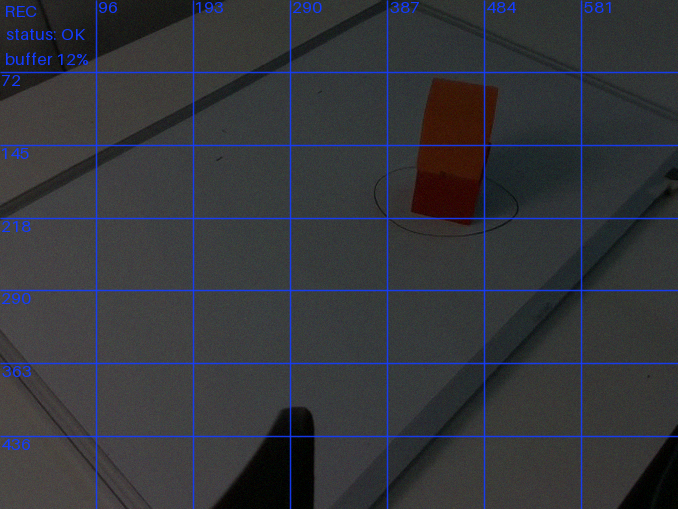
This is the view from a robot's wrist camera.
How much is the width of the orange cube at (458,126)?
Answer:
Approx. 5.2 cm
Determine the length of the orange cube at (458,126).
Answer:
Approx. 11.1 cm
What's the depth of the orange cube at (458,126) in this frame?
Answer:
Approx. 46.9 cm
